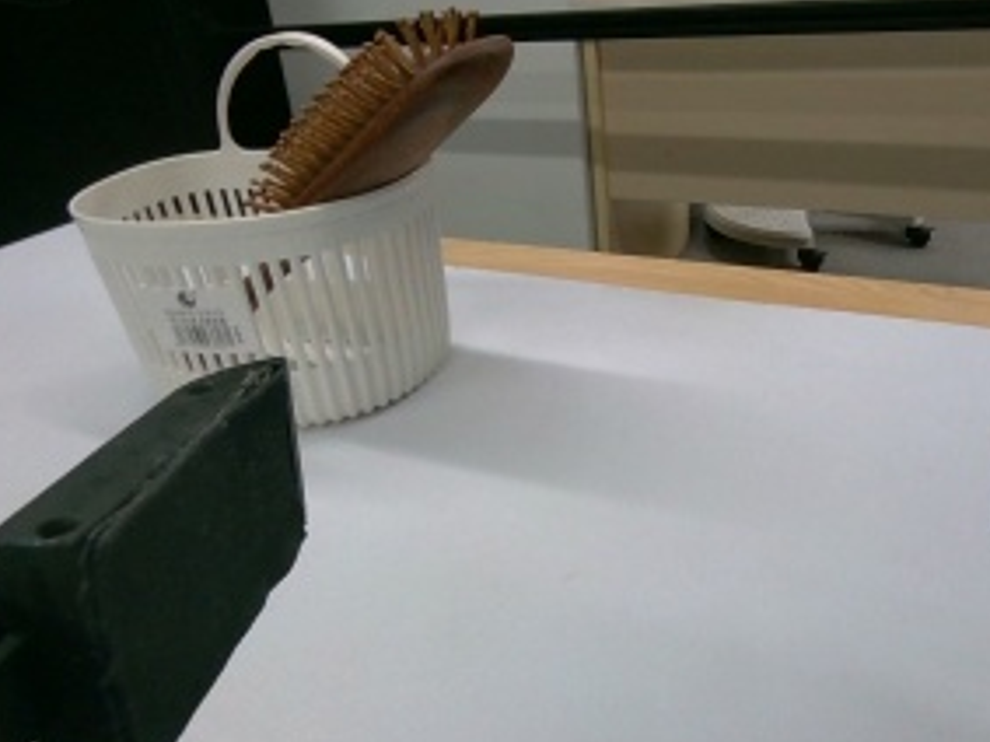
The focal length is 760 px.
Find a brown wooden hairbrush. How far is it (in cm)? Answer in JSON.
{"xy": [418, 82], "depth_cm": 26.5}
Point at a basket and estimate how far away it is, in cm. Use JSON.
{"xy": [309, 285], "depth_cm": 30.6}
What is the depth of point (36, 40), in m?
1.330
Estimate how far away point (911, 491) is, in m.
0.270
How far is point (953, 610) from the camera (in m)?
0.223
